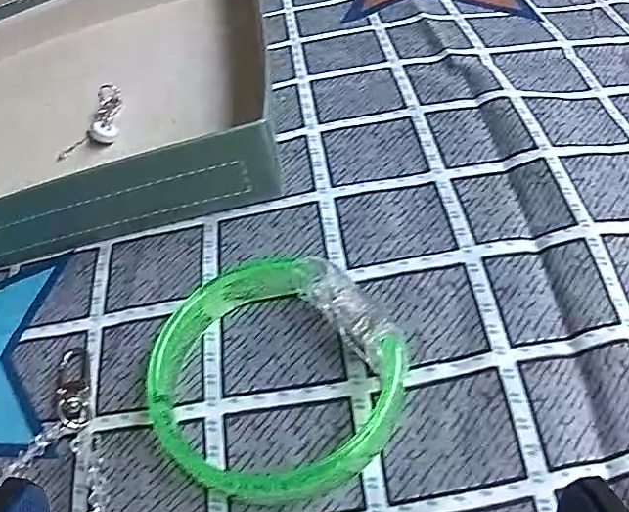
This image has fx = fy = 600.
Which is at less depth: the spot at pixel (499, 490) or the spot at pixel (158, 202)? spot at pixel (499, 490)
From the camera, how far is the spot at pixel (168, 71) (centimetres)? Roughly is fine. 30
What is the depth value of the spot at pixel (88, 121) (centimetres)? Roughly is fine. 28
